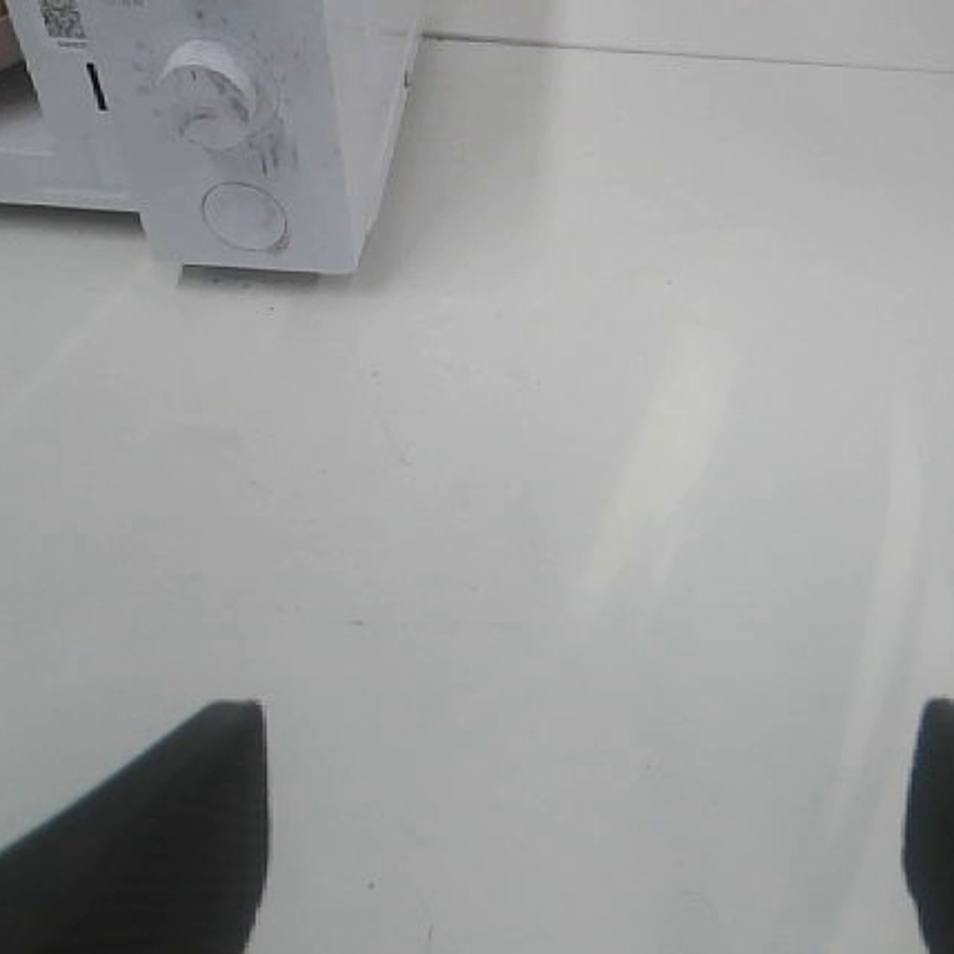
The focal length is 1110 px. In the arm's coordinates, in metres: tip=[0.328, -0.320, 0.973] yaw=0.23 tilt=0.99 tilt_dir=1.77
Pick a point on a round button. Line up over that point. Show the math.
Round button: at (245, 216)
Going straight down, the gripper lands: below the picture
Error right in the picture ≈ -0.132 m
Error up in the picture ≈ 0.338 m
Picture right, in the arm's axes = (cos(yaw), sin(yaw)) = (cos(0.23), sin(0.23)) = (0.974, 0.228)
Picture up, in the arm's axes = (-sin(yaw), cos(yaw)) = (-0.228, 0.974)
Move = error right · picture right + error up · picture up = -0.132 · (0.974, 0.228) + 0.338 · (-0.228, 0.974) = (-0.206, 0.299) m
Target = tip + move = (0.328, -0.320) + (-0.206, 0.299) = (0.122, -0.021) m
Distance to move = √((-0.206)² + 0.299²) = 0.363 m
Lined up before moving (within 0.02 m)? 0.363 ≥ 0.02, so no
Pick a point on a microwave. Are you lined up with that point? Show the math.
Microwave: at (230, 121)
Going straight down, the gripper lands: below the picture
Error right in the picture ≈ -0.125 m
Error up in the picture ≈ 0.324 m
Picture right, in the arm's axes = (cos(yaw), sin(yaw)) = (cos(0.23), sin(0.23)) = (0.974, 0.228)
Picture up, in the arm's axes = (-sin(yaw), cos(yaw)) = (-0.228, 0.974)
Move = error right · picture right + error up · picture up = -0.125 · (0.974, 0.228) + 0.324 · (-0.228, 0.974) = (-0.196, 0.287) m
Target = tip + move = (0.328, -0.320) + (-0.196, 0.287) = (0.132, -0.033) m
Distance to move = √((-0.196)² + 0.287²) = 0.348 m
Lined up (within 0.02 m)? 0.348 ≥ 0.02, so no
